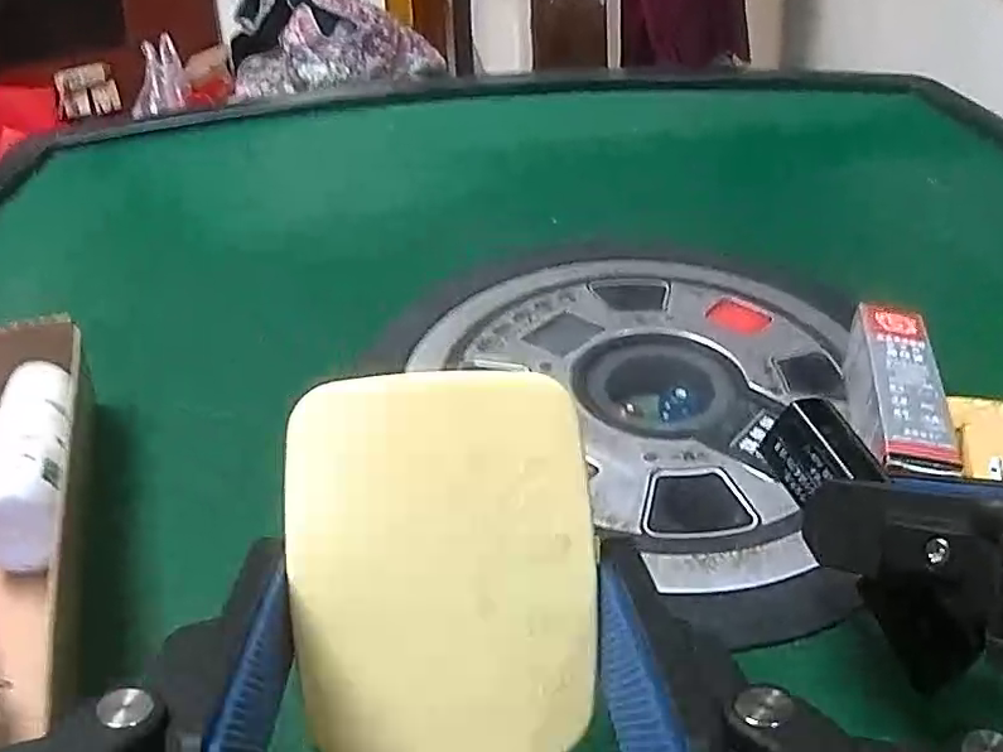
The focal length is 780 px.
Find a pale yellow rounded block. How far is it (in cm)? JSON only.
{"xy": [435, 497], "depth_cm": 10.6}
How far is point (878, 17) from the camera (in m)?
1.56
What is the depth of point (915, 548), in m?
0.12
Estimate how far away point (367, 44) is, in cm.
175.5
